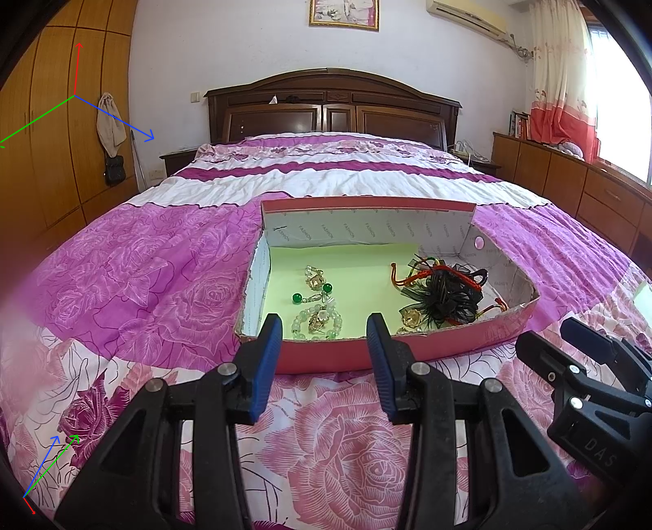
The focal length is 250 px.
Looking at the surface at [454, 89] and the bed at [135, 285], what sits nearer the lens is the bed at [135, 285].
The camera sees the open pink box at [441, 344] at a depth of 0.168 m.
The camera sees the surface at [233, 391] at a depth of 0.066 m.
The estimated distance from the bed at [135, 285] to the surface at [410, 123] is 1.968 m.
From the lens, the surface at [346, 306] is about 0.245 m away.
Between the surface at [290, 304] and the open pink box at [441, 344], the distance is 0.149 m.
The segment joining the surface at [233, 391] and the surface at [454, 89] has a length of 2.383 m.
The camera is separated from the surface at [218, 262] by 0.303 m.
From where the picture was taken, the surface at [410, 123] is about 1.622 m away.
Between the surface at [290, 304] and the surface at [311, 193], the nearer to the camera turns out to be the surface at [290, 304].
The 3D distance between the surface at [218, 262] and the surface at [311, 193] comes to 0.300 m.
